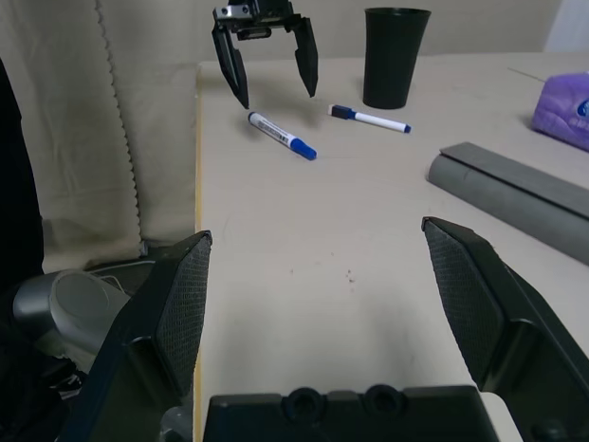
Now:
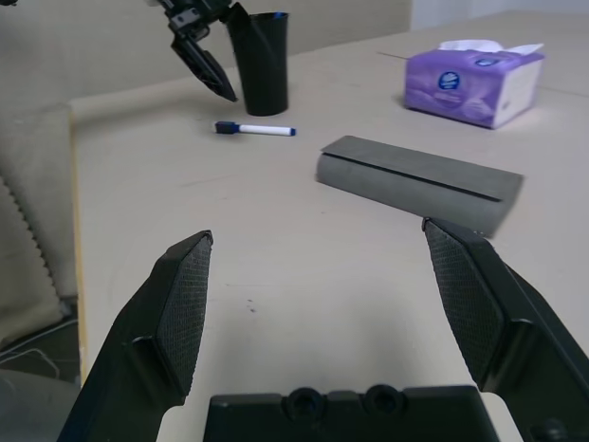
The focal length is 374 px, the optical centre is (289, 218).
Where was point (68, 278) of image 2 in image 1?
[152, 222]
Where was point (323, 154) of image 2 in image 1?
[441, 154]
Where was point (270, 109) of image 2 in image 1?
[387, 103]
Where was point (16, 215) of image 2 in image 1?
[125, 156]
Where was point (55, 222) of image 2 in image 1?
[154, 169]
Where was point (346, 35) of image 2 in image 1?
[471, 45]
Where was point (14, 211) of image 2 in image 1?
[124, 152]
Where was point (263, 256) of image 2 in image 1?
[366, 236]
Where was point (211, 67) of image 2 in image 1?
moved
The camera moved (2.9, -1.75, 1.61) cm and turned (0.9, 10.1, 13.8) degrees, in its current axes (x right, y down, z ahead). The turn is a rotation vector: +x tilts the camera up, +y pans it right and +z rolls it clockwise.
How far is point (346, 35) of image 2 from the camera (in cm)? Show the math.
In image 1: (471, 45)
Lens distortion: small
Corrected for the turn = (471, 45) rotated by (-0.9, -10.1, -13.8) degrees = (353, 33)
Disparity in x = 353 − 346 = 7 px, too small to triangulate
Depth ≈ 123.0 cm
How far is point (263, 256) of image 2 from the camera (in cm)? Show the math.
In image 1: (366, 236)
Lens distortion: small
Corrected for the turn = (366, 236) rotated by (-0.9, -10.1, -13.8) degrees = (302, 231)
Disparity in x = 302 − 263 = 39 px
Pixels from centre = 302 − 289 = 13 px
Depth = (focal length × move right − pixels from centre × move ahead) / disparity = (374 × 2.9 − 13 × 1.61) / 39 = (1084.6 − 20.93) / 39 = 1063.67 / 39 = 27.3 cm
